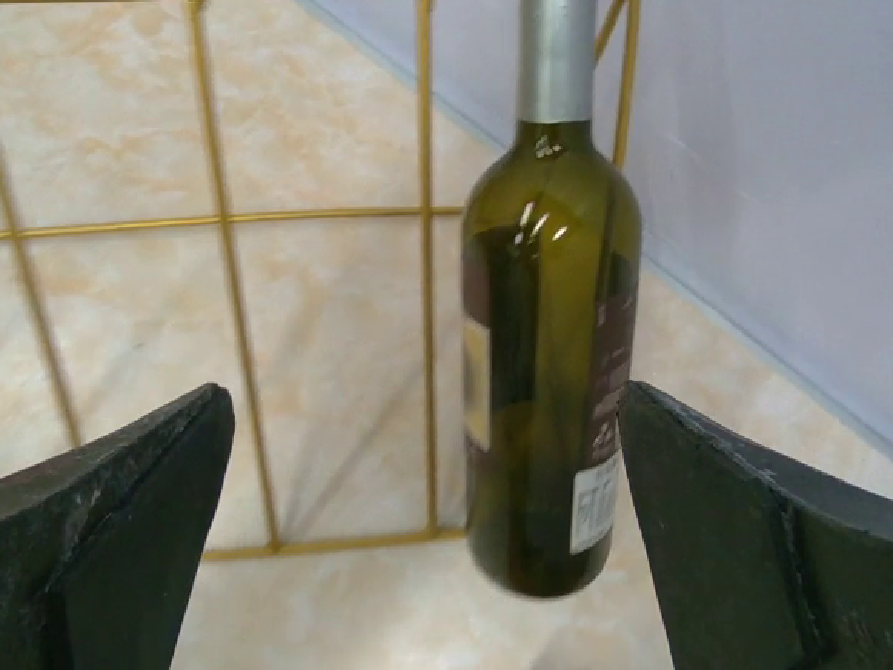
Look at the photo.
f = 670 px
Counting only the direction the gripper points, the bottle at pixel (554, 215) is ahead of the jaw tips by 0.105 m.
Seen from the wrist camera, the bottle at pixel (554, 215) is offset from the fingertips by 0.045 m right.
